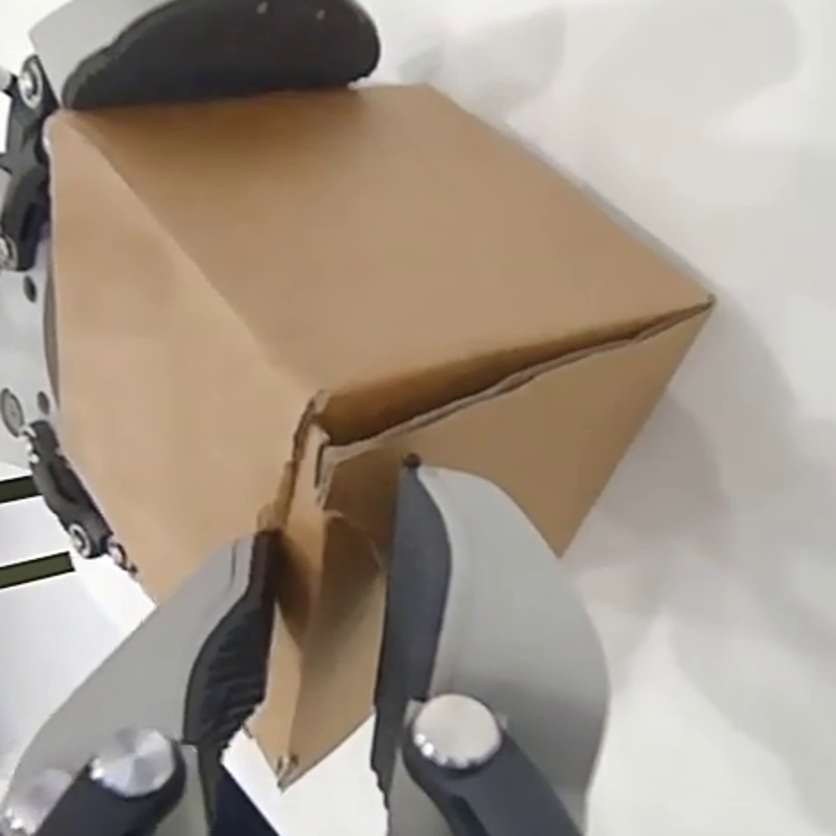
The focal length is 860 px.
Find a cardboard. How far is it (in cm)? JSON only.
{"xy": [296, 296], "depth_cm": 11.8}
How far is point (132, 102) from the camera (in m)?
0.14
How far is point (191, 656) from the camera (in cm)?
10.1
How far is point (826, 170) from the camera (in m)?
0.12
